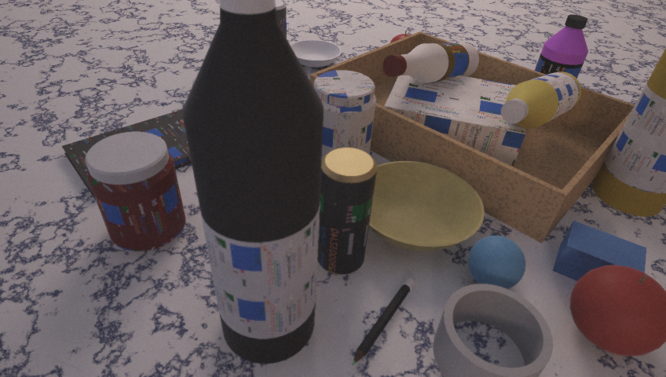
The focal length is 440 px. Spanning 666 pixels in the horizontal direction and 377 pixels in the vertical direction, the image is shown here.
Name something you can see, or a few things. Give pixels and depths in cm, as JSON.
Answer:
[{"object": "jar", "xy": [346, 110], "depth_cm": 53.6}, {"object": "bottle", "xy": [541, 100], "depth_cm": 57.3}, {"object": "can", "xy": [345, 209], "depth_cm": 41.1}]

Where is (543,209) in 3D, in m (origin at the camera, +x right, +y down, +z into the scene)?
(0.242, 0.024, 0.508)

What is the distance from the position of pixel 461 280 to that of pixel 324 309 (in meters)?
0.15

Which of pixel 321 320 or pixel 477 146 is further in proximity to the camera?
pixel 477 146

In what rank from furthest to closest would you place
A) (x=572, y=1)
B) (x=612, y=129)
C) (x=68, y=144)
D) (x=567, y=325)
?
(x=572, y=1), (x=612, y=129), (x=68, y=144), (x=567, y=325)

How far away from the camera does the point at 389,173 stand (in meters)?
0.57

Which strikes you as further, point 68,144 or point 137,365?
point 68,144

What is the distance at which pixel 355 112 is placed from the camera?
53.8cm

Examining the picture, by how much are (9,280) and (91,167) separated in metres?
0.15

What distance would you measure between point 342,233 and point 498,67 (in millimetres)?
513

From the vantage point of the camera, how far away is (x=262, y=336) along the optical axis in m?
0.36

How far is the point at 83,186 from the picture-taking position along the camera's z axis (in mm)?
566

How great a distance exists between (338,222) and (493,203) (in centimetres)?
23.4

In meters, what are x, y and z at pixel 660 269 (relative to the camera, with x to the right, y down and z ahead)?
(0.377, 0.093, 0.507)

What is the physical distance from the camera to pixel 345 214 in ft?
1.36

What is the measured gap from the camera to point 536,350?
0.38 metres

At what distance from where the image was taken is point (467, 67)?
0.75 metres

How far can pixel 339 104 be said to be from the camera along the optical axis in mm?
532
